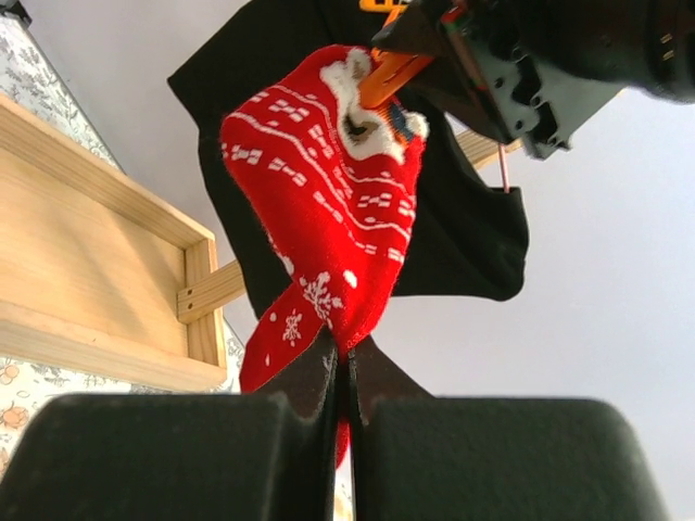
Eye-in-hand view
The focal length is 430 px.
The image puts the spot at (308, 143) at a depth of 145 mm.
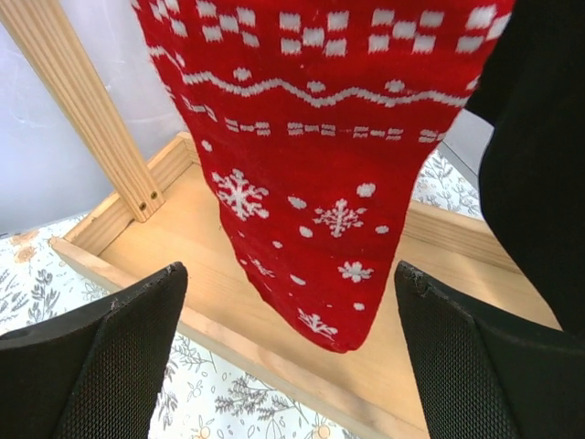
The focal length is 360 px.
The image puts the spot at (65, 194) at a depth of 546 mm.
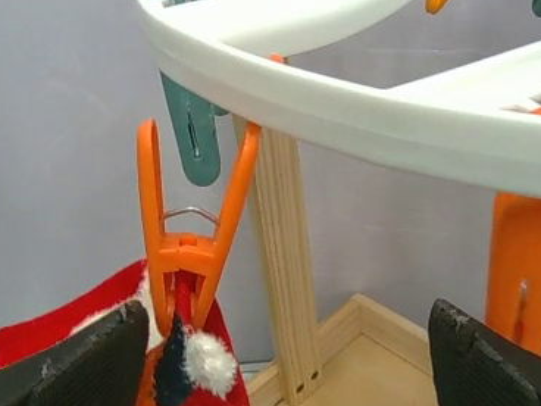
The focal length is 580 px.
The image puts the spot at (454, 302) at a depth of 664 mm.
